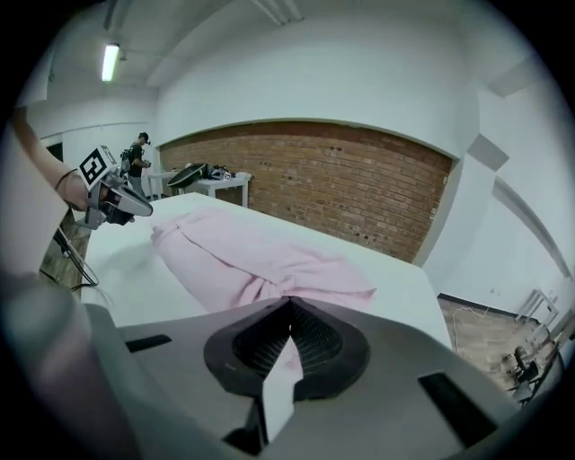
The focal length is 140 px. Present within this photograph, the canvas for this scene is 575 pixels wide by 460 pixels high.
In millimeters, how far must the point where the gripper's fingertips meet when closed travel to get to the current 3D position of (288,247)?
221

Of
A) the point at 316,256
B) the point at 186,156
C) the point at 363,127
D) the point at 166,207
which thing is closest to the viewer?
the point at 316,256

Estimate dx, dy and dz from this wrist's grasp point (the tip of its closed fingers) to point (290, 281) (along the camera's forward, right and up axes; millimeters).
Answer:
(122, 7, -33)

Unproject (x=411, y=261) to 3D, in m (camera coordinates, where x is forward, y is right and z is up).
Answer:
(1.141, 1.264, -0.315)

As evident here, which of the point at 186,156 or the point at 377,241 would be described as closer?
the point at 377,241

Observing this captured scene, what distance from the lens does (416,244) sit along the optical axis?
42.27 inches

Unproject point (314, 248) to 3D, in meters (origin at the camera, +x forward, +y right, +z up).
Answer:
(0.350, 0.063, -0.043)

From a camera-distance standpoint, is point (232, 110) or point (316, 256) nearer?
point (316, 256)

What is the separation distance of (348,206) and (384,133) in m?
0.749

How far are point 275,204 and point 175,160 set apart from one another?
266.9 cm

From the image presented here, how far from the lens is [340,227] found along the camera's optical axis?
1.366m

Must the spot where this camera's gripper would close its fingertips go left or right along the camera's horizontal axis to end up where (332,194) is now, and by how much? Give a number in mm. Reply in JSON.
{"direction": "right", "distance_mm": 421}

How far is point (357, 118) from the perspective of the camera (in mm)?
841

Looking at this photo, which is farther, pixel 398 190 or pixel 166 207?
pixel 398 190

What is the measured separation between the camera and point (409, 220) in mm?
1046

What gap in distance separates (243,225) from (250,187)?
1.427 metres

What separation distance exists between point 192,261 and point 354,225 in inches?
53.49

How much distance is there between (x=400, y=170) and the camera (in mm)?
944

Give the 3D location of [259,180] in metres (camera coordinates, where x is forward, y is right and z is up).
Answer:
(1.562, -0.381, 0.626)

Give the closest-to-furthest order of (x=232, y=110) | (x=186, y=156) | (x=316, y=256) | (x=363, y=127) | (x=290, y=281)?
1. (x=290, y=281)
2. (x=316, y=256)
3. (x=363, y=127)
4. (x=232, y=110)
5. (x=186, y=156)

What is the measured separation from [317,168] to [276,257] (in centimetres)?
121.3

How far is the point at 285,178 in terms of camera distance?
1423 mm

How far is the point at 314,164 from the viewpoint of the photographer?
49.15 inches

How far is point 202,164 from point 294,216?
1152 mm

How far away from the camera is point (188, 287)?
0.621 ft

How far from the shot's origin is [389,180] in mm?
1017

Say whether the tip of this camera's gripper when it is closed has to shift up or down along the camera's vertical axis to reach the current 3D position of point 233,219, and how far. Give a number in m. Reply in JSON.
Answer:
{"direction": "up", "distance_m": 0.092}
